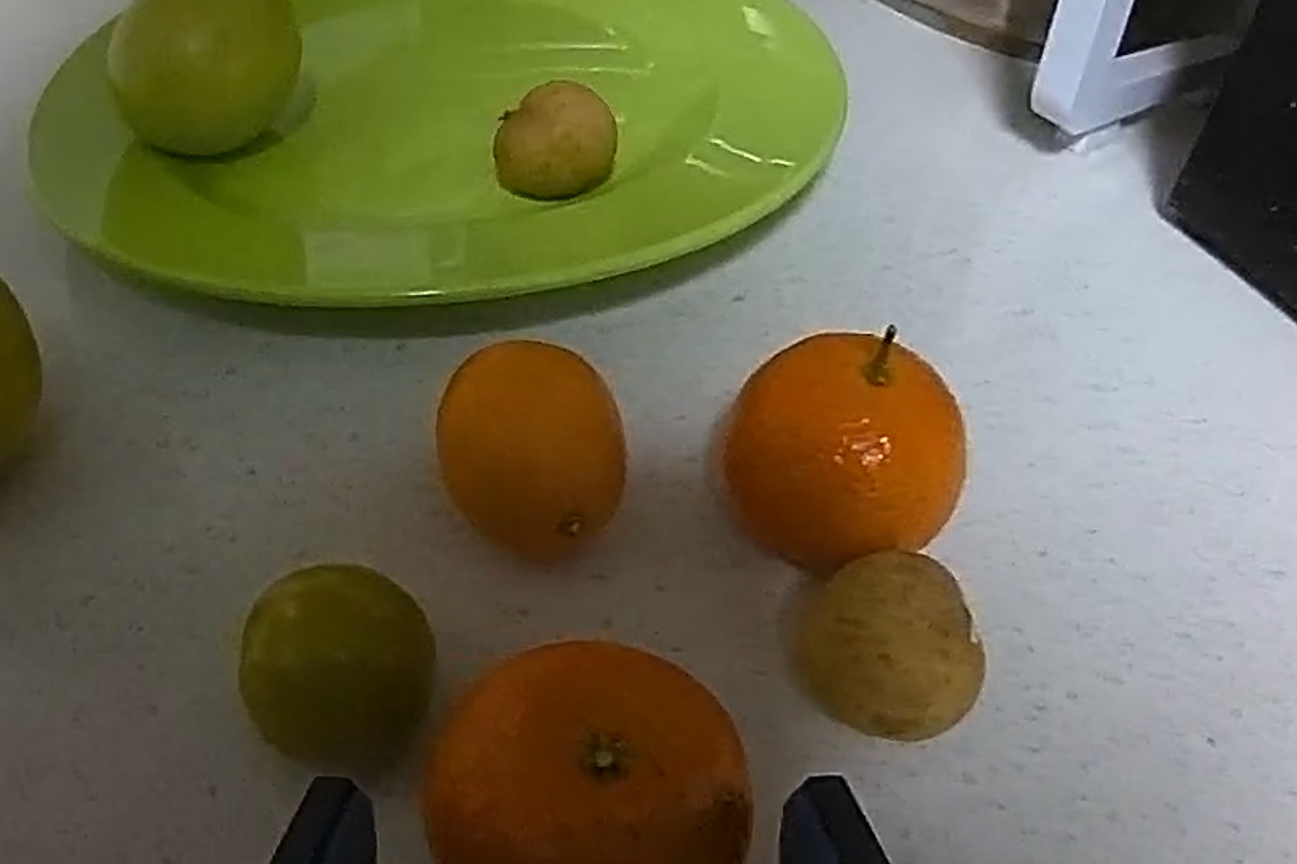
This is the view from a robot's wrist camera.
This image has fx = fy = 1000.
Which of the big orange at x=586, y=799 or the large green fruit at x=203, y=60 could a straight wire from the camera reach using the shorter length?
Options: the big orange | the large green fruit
the big orange
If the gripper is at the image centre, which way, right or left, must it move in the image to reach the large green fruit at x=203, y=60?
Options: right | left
left
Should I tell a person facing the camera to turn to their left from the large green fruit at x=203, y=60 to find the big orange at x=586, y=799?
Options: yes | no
yes
